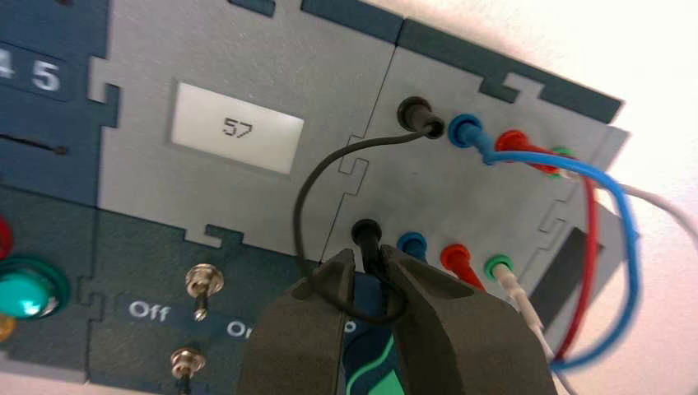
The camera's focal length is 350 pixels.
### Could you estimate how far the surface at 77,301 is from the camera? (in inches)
6.5

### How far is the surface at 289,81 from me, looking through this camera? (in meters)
0.134

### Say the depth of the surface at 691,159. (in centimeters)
16.1

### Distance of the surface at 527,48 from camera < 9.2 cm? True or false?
false

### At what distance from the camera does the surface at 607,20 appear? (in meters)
0.136

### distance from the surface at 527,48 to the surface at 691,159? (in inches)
3.9

